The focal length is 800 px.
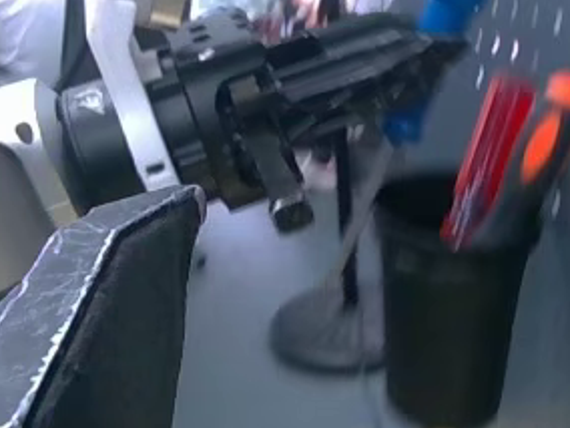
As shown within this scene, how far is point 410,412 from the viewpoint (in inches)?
15.73

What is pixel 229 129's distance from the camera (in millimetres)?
260

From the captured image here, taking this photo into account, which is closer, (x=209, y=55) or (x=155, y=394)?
(x=155, y=394)

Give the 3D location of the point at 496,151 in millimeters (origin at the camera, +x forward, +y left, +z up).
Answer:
(359, -99, 29)

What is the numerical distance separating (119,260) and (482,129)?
0.306m

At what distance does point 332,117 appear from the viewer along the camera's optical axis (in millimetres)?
271

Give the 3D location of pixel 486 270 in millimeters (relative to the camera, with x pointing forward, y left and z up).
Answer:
(342, -89, -25)

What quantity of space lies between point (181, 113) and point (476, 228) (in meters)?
0.158

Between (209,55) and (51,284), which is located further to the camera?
(209,55)

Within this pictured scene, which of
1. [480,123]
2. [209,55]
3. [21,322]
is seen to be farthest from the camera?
[480,123]

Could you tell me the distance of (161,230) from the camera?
9.2 cm

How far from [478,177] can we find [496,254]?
0.044 metres

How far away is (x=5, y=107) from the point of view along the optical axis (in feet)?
0.864

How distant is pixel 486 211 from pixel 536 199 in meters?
0.026

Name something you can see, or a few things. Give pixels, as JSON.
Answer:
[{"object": "black cup", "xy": [448, 316]}]

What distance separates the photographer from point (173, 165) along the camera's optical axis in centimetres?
26.0

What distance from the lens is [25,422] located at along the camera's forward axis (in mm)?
64

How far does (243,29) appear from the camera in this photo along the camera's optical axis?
0.265 meters
